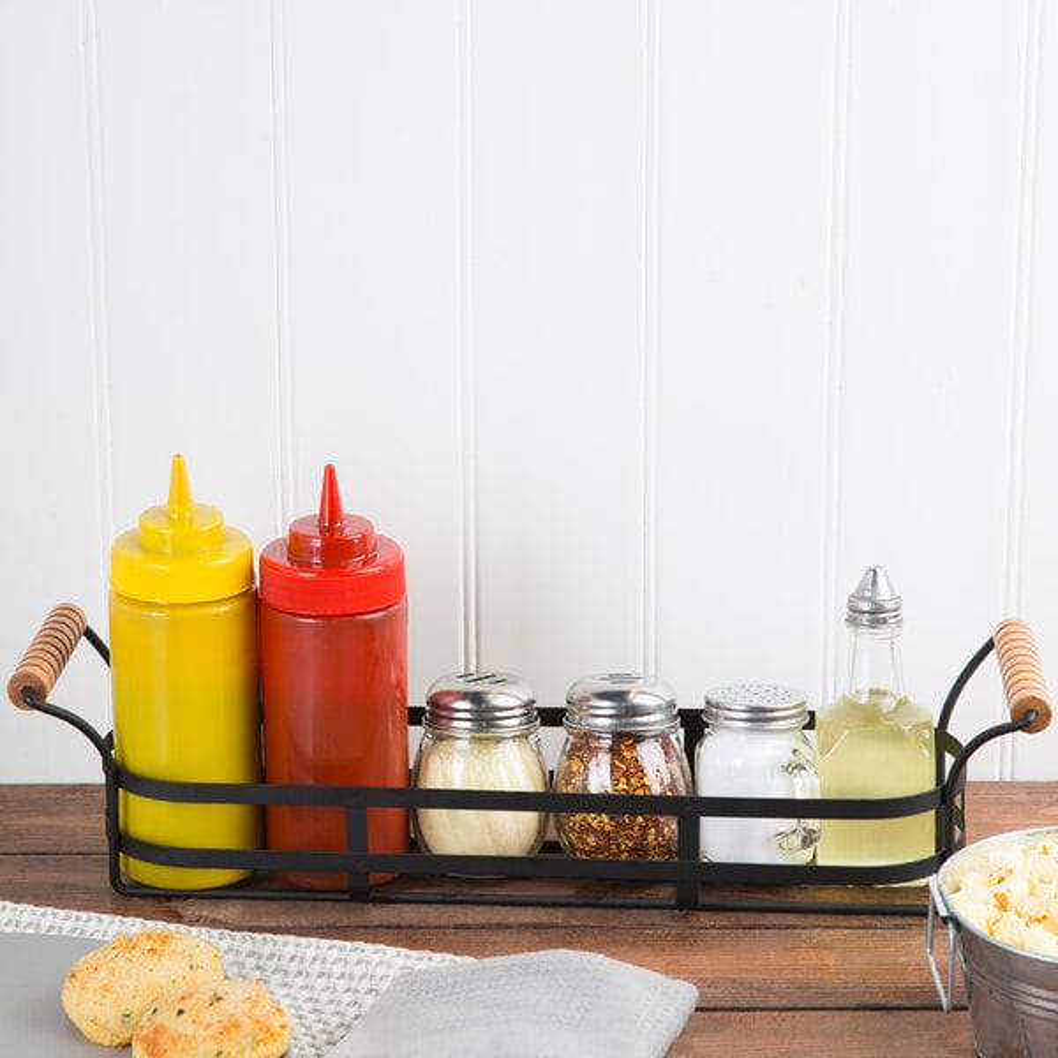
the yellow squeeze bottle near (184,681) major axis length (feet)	0.7
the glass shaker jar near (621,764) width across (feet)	0.2
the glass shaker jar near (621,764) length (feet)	0.3
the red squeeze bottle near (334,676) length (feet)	0.7
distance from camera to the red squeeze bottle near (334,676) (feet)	4.1
